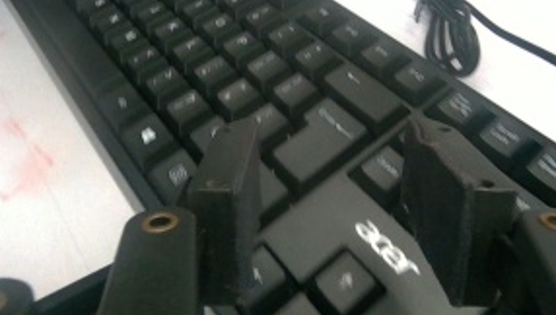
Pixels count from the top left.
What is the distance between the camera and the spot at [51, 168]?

~188 mm.

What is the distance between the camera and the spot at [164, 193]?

~154 mm.

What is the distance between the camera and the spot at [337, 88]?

~169 mm.

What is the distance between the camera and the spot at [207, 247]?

~76 mm.

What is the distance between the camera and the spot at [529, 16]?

~220 mm.

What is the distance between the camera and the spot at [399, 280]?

~130 mm.

